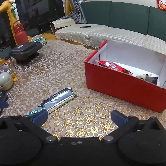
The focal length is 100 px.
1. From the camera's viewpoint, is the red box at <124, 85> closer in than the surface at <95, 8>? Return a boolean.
true
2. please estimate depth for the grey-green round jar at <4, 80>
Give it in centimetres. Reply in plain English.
Measured from the camera, the grey-green round jar at <4, 80> is 34.1 centimetres away.
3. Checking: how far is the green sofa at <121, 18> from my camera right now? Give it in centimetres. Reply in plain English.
The camera sees the green sofa at <121, 18> at a depth of 116.2 centimetres.
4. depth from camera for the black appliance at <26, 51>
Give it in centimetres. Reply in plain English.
The distance from the camera to the black appliance at <26, 51> comes out to 47.9 centimetres.
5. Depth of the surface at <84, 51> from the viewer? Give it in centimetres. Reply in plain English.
The depth of the surface at <84, 51> is 54.8 centimetres.
